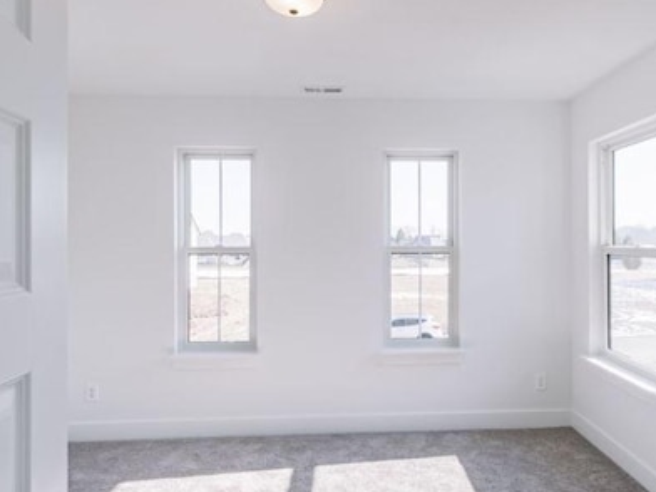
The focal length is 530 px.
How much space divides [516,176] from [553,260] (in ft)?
2.26

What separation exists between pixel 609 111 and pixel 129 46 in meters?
2.86

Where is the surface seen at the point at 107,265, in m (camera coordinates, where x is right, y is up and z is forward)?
(-1.53, -0.13, 3.94)

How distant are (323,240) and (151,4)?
6.35ft

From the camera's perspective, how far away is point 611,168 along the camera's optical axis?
345 centimetres

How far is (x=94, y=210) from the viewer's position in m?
3.93

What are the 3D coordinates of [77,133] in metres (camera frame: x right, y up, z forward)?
(-1.73, 0.79, 3.92)

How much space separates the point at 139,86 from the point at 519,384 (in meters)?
3.41

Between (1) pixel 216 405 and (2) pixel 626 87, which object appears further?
(1) pixel 216 405

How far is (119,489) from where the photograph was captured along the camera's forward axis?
10.3 ft

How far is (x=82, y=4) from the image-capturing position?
8.04ft

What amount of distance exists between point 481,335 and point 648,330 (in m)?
1.19

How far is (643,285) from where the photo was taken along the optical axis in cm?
300

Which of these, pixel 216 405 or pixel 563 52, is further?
pixel 216 405

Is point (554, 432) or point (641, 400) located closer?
point (641, 400)

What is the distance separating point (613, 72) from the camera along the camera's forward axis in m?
3.11

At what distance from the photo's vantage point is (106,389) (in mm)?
3942

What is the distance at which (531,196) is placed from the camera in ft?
12.6

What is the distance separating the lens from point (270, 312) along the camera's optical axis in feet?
12.8

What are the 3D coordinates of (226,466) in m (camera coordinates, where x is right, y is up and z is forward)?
(-0.61, -1.37, 3.38)

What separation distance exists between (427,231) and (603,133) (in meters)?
1.41
